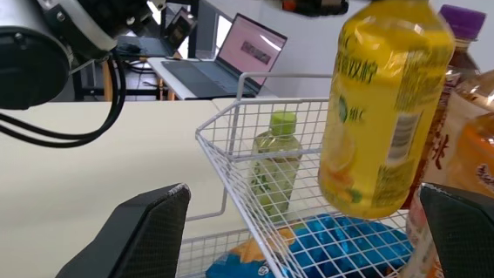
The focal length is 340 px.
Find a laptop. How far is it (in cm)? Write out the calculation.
Position in the image: (253, 47)
Endpoints: (186, 86), (272, 31)
Apparent span = √((272 - 186)² + (86 - 31)²) = 102 px
Actual span ≈ 33.0 cm
Depth = focal length · actual span / apparent span = 340 · 33.0 / 102 = 110.0 cm
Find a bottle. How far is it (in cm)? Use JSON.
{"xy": [395, 44], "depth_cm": 16.3}
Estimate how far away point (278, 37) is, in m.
1.060
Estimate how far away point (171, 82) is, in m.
1.015
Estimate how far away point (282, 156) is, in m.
0.402
